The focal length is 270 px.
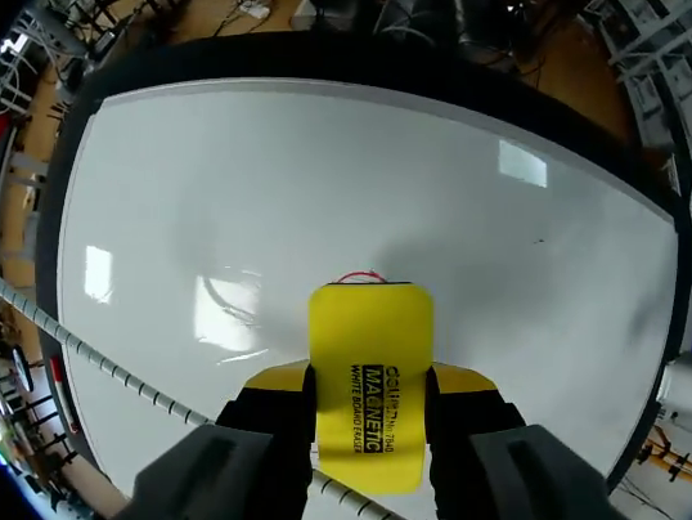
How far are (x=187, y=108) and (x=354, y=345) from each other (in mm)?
246

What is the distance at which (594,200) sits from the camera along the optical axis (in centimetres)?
18.3

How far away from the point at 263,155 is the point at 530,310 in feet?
0.818

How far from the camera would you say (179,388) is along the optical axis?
19.1cm

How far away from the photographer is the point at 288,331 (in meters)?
0.189

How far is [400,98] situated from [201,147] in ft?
0.557

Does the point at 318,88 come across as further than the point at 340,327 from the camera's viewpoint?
Yes

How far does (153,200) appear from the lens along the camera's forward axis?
191 mm

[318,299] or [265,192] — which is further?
[265,192]

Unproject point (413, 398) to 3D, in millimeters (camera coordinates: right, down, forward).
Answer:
(25, 54, 93)

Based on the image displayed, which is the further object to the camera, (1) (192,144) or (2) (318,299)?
(1) (192,144)

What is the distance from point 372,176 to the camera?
0.617 ft

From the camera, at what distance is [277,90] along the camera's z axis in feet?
0.621

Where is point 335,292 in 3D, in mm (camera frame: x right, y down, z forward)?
(-4, 12, 100)

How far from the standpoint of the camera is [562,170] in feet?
0.604

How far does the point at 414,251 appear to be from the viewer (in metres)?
0.187

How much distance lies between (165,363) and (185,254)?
103 mm

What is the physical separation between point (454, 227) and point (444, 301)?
0.055 meters

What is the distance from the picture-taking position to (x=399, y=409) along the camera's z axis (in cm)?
9.3

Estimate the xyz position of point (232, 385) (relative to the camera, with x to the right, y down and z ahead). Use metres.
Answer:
(-0.094, 0.101, 0.190)

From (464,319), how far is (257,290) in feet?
0.507
